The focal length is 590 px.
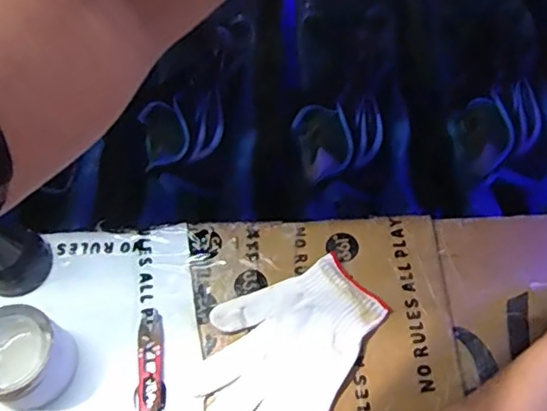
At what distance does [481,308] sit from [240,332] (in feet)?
0.776

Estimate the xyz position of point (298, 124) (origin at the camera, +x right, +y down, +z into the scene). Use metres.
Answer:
(0.031, -0.095, 0.709)

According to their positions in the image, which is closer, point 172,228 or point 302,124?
point 172,228

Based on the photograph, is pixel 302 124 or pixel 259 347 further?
pixel 302 124

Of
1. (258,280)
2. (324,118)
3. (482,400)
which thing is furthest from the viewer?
(324,118)

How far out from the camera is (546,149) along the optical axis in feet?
2.359

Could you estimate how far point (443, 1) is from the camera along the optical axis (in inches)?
35.18

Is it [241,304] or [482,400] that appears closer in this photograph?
[482,400]

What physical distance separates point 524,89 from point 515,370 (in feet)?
1.376

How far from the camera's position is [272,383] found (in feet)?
1.780

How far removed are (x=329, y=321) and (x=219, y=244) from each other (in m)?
0.146

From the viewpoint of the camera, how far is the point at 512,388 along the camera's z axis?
406 millimetres

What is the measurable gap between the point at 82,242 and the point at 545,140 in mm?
557

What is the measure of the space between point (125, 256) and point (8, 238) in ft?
0.363

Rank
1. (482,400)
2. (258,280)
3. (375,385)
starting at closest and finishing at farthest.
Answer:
(482,400) → (375,385) → (258,280)

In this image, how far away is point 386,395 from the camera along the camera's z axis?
0.533 meters

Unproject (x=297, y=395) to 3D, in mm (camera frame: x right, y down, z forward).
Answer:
(22, 173, 535)

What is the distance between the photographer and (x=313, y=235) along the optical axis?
625 mm

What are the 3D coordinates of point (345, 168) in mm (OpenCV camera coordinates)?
(84, -42, 684)

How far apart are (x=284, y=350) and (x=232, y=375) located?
53 mm

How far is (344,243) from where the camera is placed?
0.615 m

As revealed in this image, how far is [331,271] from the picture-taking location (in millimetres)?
585

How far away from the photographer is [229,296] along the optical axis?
59.7 cm
